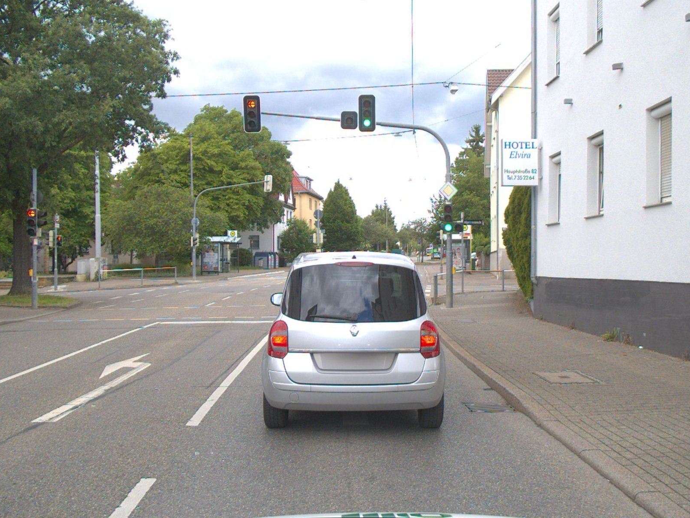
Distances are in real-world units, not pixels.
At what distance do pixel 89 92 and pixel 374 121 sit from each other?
44.5 ft

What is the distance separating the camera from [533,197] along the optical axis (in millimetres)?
16535

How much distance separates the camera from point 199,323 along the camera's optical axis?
55.2 ft

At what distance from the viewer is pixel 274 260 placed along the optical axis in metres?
71.0

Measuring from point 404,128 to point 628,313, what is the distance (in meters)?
11.1

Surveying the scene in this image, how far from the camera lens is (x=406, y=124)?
2100cm

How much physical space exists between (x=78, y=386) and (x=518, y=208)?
12.0 meters

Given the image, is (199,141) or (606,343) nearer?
(606,343)

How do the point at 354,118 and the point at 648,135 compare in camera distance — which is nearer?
the point at 648,135

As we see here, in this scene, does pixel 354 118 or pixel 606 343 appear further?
pixel 354 118

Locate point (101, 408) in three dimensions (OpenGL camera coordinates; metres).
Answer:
(-2.52, -1.47, -7.28)

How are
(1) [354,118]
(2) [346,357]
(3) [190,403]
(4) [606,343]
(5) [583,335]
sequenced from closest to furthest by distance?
(2) [346,357]
(3) [190,403]
(4) [606,343]
(5) [583,335]
(1) [354,118]

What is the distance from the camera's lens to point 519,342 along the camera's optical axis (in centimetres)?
1180

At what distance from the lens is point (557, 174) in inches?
597

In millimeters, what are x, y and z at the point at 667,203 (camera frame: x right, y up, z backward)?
(4644, 756, -9922)

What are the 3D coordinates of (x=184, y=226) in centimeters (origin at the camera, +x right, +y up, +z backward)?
(-1121, 217, -4883)

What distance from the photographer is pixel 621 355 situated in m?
9.84

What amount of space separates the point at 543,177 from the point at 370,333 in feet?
35.1

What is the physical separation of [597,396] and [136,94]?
833 inches

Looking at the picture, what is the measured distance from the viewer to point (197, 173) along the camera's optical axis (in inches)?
2419

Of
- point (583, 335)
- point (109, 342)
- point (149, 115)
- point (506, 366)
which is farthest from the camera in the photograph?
point (149, 115)

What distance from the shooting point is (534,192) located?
16.1 m

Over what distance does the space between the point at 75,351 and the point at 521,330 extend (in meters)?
8.23
